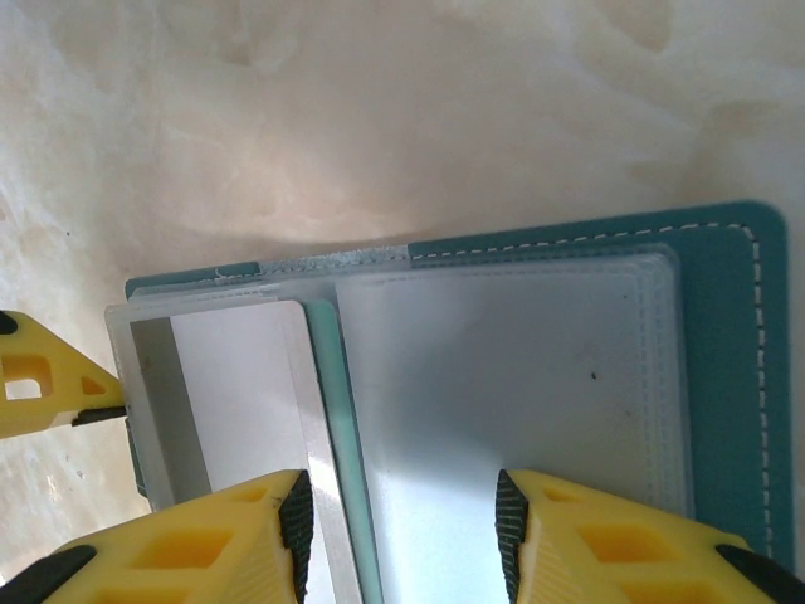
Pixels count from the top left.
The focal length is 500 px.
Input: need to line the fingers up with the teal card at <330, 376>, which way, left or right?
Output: Left.
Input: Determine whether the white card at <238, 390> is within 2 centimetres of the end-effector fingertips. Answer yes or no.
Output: No.
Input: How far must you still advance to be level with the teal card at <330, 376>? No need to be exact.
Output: 2 centimetres.
